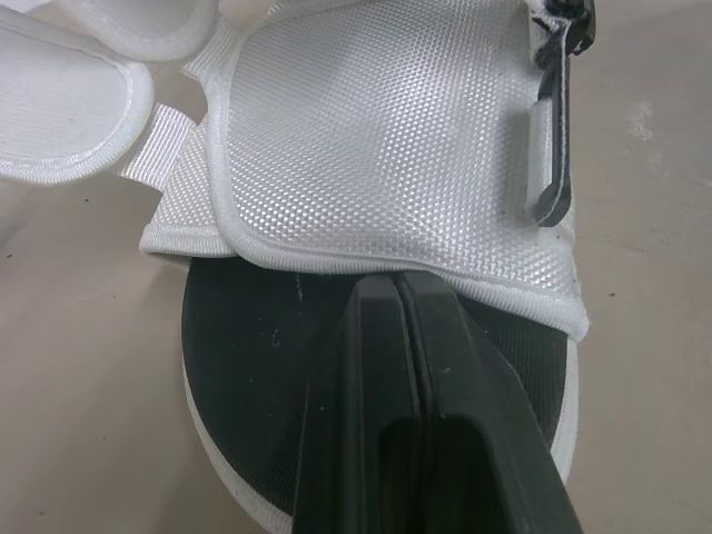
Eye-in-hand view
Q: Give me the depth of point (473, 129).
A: 0.104 metres.
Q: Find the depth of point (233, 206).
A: 0.109 metres.
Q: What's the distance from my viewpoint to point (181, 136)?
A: 0.135 metres.
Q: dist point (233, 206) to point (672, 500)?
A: 0.120 metres.
